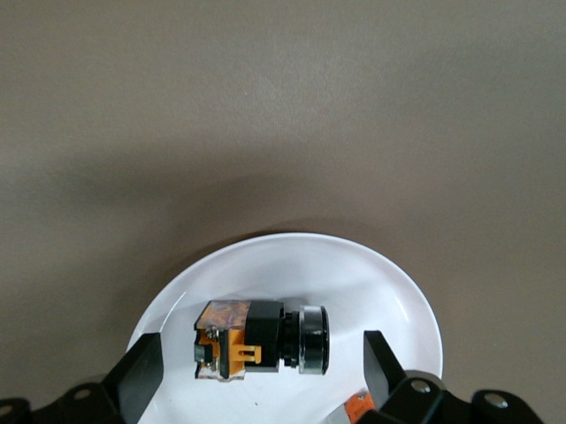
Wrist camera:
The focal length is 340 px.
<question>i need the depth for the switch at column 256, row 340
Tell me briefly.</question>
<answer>17 centimetres or so.</answer>
